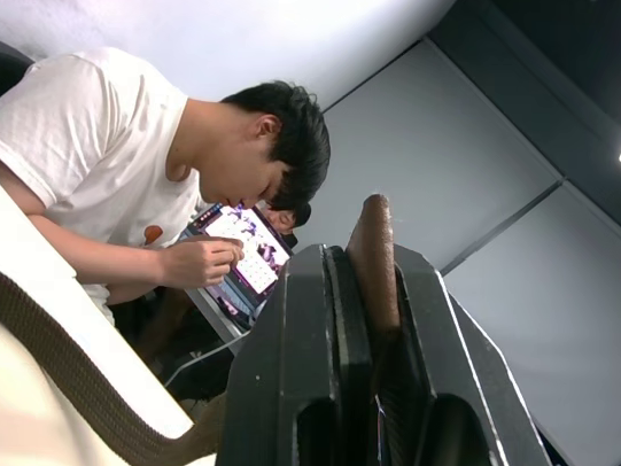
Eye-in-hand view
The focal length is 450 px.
the depth at the spot at pixel x=373, y=256? Give it in inches. Answer in JSON.
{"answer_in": 2.8}
I'm wondering how far the white shirt at x=88, y=148 is from the spot at pixel x=428, y=273. Give it in inches. Answer in JSON.
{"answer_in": 26.8}
Compared to the spot at pixel x=387, y=326, how much farther from the lens is the white shirt at x=88, y=148? Give it in inches. Answer in JSON.
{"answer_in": 23.2}
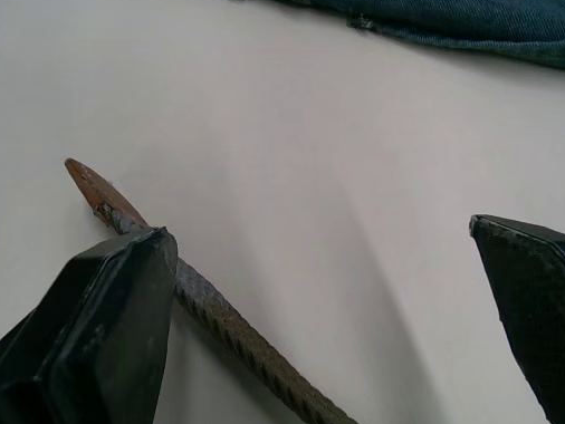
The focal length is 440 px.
the depth at the strap at x=236, y=331? Give it in inches. Answer in JSON.
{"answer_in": 4.4}
I'm wondering how far the spot at pixel x=267, y=299 is from the strap at x=236, y=331. Give it in inches. Answer in JSON.
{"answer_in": 1.3}
